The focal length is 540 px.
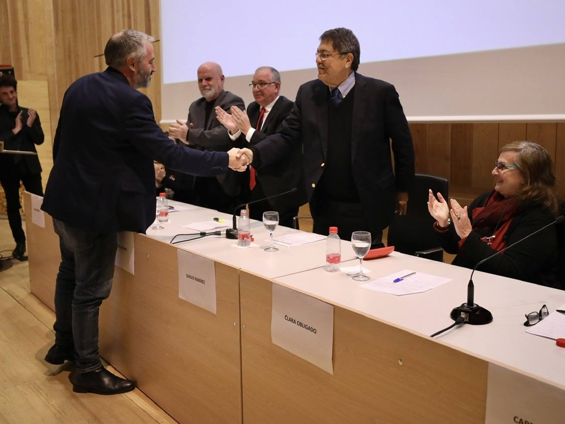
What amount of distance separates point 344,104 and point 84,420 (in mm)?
1868

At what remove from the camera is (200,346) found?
6.74ft

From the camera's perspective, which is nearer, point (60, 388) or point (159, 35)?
point (60, 388)

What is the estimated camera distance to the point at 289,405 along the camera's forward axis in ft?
5.44

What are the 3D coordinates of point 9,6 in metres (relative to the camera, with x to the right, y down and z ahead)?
(-3.59, -2.70, 7.11)

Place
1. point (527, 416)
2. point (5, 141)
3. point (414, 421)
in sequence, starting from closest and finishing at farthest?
point (527, 416), point (414, 421), point (5, 141)

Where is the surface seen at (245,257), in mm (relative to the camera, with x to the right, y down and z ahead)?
(-139, 172, 2047)

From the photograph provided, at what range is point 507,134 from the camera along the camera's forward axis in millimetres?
3728

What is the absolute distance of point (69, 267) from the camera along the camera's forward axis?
8.62 ft

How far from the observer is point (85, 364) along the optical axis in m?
2.48

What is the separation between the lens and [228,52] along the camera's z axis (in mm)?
4696

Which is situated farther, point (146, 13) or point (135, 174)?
point (146, 13)

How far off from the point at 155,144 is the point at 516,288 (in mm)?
1460

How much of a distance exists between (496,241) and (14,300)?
3.23 metres

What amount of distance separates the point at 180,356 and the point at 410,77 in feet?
7.38

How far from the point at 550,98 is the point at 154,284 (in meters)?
2.19

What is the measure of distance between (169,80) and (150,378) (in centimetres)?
389

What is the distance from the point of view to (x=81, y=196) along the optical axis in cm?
222

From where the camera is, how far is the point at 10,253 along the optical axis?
5.04 metres

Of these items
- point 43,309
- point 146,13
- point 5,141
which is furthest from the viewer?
point 146,13

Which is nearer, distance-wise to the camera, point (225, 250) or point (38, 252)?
point (225, 250)

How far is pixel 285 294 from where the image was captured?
5.36 feet

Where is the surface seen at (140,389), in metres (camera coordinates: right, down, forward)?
(-0.66, 0.83, 2.52)
